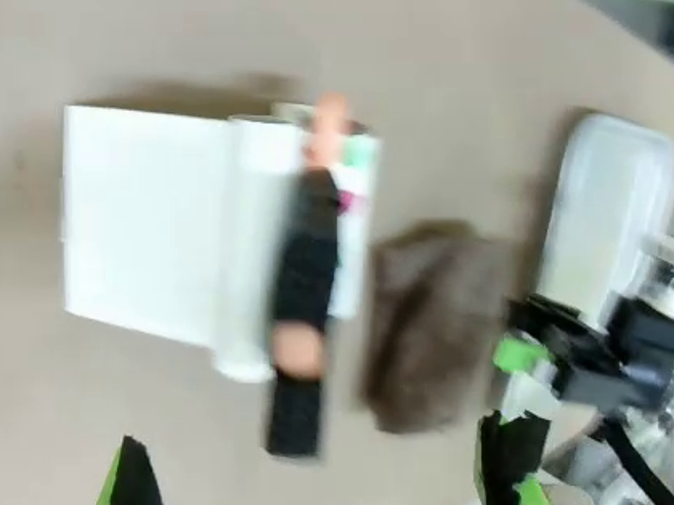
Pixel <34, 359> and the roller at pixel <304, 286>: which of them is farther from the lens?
pixel <34, 359>
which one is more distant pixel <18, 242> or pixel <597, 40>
pixel <597, 40>
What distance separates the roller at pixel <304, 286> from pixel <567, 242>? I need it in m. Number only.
0.501
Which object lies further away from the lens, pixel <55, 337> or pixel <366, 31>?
pixel <366, 31>
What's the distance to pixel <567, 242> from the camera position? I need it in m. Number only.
0.603
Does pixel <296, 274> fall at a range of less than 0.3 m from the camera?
yes
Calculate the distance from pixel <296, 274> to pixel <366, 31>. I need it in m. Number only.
0.216
